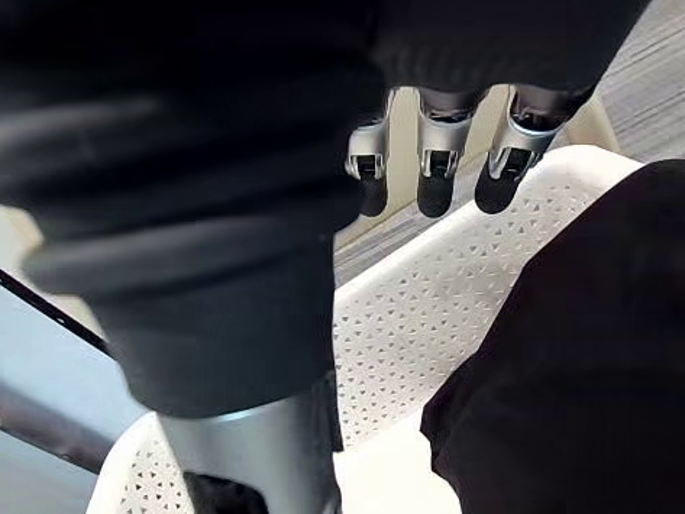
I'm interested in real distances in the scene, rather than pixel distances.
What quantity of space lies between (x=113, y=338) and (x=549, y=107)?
0.383ft

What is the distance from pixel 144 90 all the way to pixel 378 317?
241mm

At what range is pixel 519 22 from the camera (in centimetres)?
7.0

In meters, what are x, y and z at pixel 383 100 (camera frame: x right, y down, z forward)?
(0.006, -0.022, 0.066)

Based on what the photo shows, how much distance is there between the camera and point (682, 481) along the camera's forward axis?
10.5 cm

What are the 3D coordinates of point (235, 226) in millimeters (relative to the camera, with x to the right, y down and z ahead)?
(-13, -3, 53)

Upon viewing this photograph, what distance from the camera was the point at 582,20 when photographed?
71mm

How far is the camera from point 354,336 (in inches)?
11.02

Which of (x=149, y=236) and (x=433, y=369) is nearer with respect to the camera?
(x=149, y=236)

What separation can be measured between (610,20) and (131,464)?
1.039 feet

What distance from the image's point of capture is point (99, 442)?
1.508 feet

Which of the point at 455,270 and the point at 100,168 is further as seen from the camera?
the point at 455,270

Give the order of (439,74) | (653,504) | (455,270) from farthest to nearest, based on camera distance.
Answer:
(455,270), (653,504), (439,74)

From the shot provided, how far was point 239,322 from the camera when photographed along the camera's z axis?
5.7 cm

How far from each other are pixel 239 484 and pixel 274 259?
3.6cm

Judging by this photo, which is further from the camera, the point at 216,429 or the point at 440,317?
the point at 440,317

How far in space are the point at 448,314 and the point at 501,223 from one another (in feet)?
0.227

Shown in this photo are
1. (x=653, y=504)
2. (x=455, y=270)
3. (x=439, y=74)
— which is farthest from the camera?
(x=455, y=270)

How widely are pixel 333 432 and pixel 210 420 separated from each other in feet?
0.074

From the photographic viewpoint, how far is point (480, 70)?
78 mm

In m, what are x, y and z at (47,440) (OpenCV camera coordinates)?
(-0.304, 0.190, 0.448)

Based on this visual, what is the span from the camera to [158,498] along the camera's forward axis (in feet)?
0.926

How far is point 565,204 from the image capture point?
25.3cm
